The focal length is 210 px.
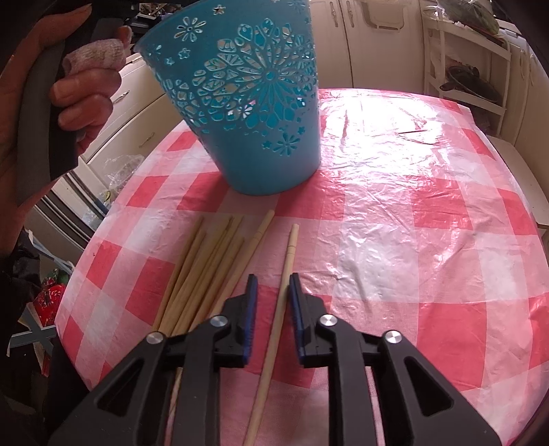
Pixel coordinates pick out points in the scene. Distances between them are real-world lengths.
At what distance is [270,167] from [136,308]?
16.5 cm

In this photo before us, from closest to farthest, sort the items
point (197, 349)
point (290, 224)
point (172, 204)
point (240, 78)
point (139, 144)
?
1. point (197, 349)
2. point (240, 78)
3. point (290, 224)
4. point (172, 204)
5. point (139, 144)

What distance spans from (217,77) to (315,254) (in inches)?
5.02

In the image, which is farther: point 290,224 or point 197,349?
point 290,224

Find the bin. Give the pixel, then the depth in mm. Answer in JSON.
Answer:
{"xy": [254, 102], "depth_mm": 112}

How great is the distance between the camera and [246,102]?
0.110 m

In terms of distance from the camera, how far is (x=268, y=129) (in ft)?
0.426

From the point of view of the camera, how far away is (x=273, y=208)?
0.173m

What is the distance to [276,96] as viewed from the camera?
0.369ft

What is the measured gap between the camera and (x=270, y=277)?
0.138 metres

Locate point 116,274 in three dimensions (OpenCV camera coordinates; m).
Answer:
(-0.167, 0.047, 0.174)

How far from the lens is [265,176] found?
0.544 ft

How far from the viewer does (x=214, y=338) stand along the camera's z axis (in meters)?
0.069

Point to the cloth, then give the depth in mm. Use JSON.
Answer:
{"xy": [395, 239], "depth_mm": 129}

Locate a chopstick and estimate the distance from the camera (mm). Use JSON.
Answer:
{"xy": [280, 309], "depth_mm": 123}

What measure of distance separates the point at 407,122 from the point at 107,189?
1.141 m

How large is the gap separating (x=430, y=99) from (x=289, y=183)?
30.3 centimetres

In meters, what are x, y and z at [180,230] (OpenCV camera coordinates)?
(-0.089, 0.001, 0.186)

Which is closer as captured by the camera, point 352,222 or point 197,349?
point 197,349

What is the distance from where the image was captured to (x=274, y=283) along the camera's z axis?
0.441 feet
